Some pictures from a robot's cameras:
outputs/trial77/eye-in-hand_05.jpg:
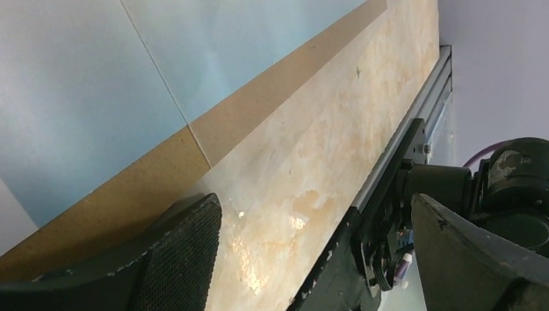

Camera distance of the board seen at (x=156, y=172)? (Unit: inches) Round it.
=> 5 inches
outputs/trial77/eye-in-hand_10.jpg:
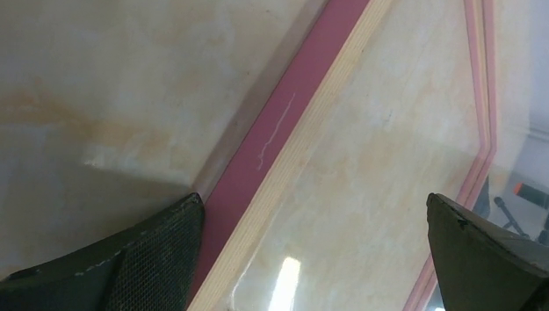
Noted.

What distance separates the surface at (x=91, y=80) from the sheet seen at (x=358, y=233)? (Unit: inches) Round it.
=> 9 inches
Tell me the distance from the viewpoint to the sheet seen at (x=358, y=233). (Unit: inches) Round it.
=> 11 inches
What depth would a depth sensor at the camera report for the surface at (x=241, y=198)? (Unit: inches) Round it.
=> 6 inches
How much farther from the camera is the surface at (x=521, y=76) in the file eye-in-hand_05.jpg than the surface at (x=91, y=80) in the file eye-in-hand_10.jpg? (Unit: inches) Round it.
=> 16 inches
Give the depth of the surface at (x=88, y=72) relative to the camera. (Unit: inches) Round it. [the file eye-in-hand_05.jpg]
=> 4 inches
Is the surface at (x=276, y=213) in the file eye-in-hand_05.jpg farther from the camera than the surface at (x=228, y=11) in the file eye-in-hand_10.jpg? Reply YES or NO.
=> YES
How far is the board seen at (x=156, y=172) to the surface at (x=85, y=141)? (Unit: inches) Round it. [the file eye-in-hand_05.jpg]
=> 1 inch
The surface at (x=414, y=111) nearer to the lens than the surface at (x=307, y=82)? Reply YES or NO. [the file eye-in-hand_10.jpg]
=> NO
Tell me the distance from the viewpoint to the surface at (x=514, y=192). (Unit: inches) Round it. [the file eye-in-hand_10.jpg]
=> 34 inches
